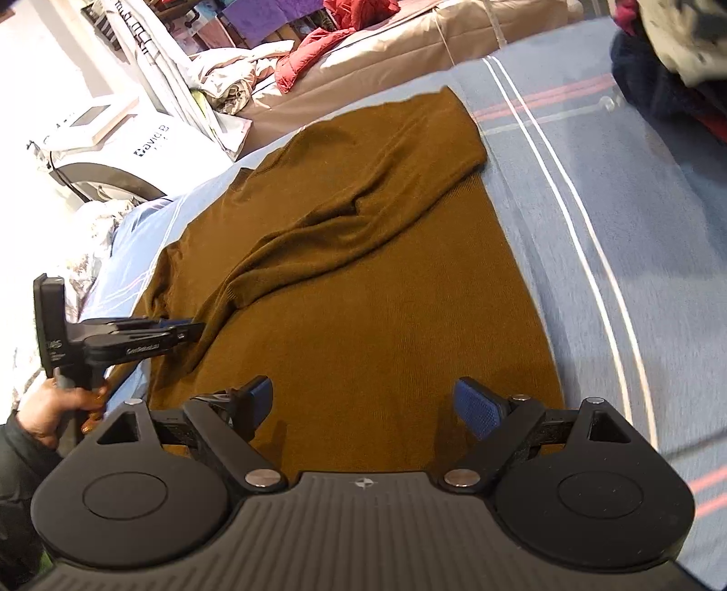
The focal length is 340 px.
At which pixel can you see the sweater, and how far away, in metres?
(386, 328), 0.202 metres

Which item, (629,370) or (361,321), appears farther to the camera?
(361,321)

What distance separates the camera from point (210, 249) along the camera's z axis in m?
0.378

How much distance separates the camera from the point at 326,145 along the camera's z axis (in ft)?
1.186

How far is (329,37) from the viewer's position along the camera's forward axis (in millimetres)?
871

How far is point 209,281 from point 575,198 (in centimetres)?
34.7

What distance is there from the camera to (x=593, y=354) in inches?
5.33

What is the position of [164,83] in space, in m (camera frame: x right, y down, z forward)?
(-0.763, -0.803, 0.878)

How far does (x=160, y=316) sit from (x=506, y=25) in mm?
1065

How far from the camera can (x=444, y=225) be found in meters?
0.223

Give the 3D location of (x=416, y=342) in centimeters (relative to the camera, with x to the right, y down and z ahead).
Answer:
(2.5, 2.3, 18.8)

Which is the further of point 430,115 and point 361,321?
point 430,115

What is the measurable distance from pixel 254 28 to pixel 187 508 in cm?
218.6

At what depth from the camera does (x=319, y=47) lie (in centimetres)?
87.6

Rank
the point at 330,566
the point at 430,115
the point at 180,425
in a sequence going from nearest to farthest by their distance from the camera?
the point at 330,566, the point at 180,425, the point at 430,115

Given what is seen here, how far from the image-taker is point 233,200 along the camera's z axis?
41.7 cm

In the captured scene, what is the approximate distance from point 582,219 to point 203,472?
8.55 inches

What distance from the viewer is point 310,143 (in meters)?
0.369
